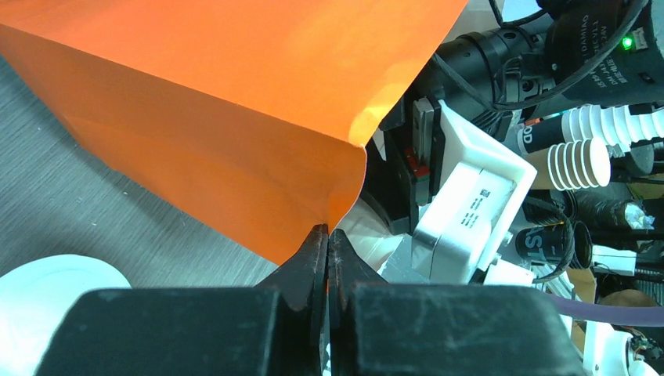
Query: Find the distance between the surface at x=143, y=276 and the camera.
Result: 0.298 m.
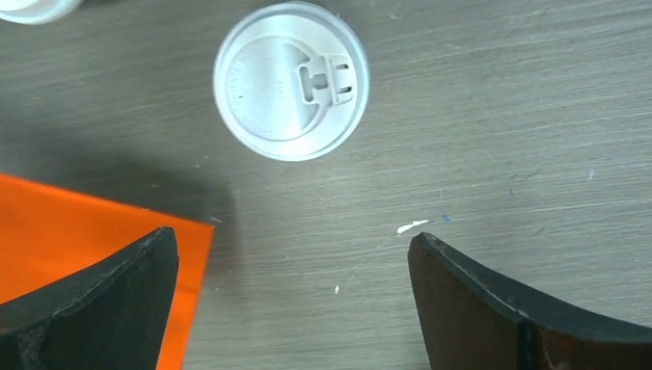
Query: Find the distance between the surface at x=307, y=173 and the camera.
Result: 0.373 m.
